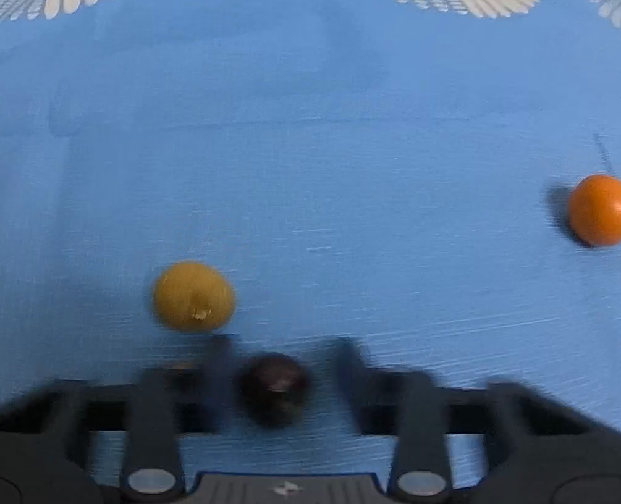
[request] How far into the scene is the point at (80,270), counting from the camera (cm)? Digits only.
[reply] 16.7
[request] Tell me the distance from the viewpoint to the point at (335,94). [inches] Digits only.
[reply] 8.8
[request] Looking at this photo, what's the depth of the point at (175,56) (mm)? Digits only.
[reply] 225
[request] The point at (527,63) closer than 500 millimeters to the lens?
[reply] Yes
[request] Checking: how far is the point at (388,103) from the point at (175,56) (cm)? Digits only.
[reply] 11.7
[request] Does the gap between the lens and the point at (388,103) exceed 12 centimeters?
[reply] Yes
